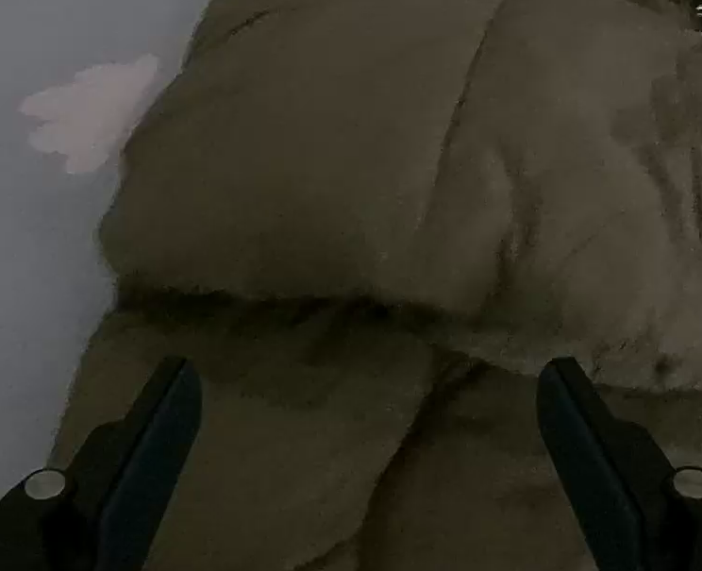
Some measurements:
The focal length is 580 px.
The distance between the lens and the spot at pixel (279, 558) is 13.5 cm.
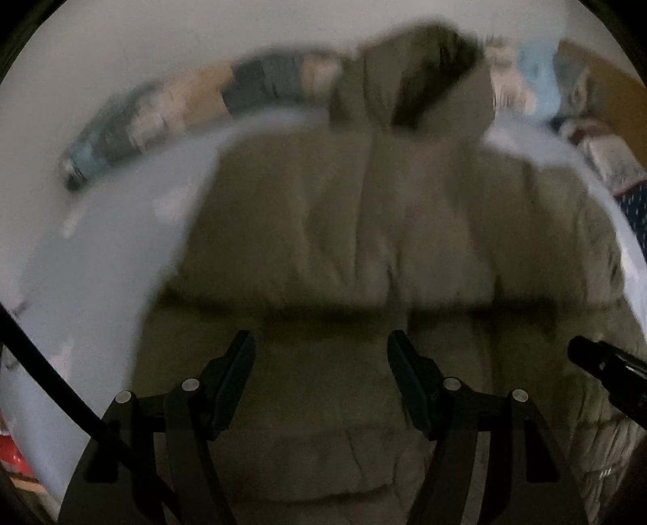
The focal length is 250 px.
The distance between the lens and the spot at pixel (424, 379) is 7.7 cm.
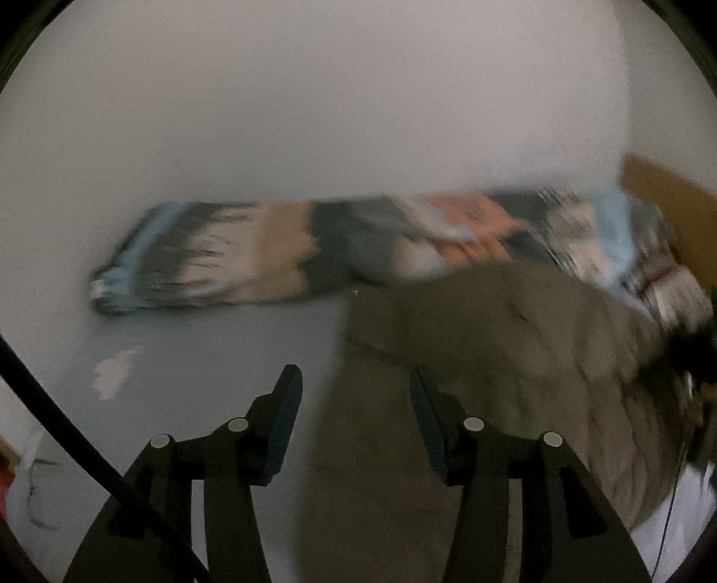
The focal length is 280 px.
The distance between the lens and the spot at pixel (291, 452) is 29.3 cm.
